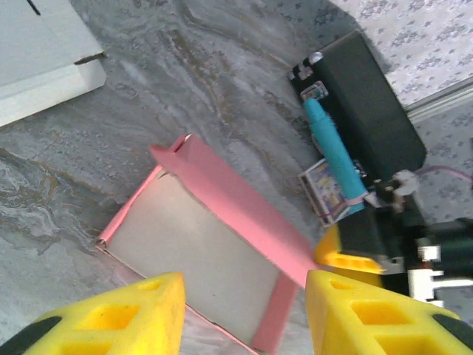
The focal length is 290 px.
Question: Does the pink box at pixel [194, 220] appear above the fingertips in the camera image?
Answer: yes

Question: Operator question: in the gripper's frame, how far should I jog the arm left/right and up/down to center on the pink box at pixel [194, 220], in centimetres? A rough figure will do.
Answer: left by 5 centimetres, then down by 10 centimetres

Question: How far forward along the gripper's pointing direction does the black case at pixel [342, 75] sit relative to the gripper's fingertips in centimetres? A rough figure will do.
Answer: ~42 centimetres

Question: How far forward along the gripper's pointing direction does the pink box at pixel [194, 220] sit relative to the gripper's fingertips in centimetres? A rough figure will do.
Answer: ~19 centimetres

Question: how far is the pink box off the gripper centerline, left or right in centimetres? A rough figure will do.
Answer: left by 5 centimetres

